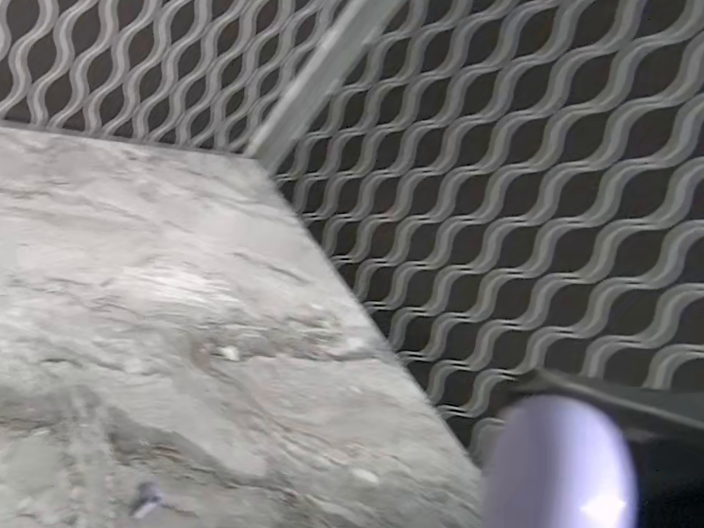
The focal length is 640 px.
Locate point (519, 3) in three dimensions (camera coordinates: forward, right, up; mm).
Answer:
(880, 171, 281)

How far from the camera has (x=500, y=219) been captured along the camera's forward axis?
0.88 meters

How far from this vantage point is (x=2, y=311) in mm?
467

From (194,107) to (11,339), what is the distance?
1.646 ft

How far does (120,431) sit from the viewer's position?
48.1cm

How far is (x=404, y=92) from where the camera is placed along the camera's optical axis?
0.95 metres

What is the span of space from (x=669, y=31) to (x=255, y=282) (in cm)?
46.6

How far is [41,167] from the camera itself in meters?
0.63

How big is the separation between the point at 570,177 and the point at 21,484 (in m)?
0.67

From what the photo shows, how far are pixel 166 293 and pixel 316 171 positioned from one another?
434 millimetres

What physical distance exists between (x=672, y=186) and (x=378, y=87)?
1.185 ft

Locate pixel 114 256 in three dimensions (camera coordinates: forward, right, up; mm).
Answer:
(616, -239, 10)

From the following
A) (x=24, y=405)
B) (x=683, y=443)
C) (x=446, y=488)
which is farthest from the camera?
(x=446, y=488)

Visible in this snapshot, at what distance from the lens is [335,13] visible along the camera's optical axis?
3.116ft

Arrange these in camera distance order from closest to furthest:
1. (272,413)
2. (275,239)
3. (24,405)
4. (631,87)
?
(24,405) → (272,413) → (631,87) → (275,239)

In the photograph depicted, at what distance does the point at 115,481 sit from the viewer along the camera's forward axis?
0.45 metres

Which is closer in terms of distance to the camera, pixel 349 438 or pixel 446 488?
pixel 349 438

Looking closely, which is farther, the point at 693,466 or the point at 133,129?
the point at 133,129

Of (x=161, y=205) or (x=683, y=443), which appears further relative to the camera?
(x=161, y=205)

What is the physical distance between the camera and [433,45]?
934mm

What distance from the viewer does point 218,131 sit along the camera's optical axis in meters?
0.95

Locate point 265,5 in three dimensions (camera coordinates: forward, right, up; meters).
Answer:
(0.845, -0.116, 0.308)

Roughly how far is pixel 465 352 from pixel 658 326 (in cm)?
19.3
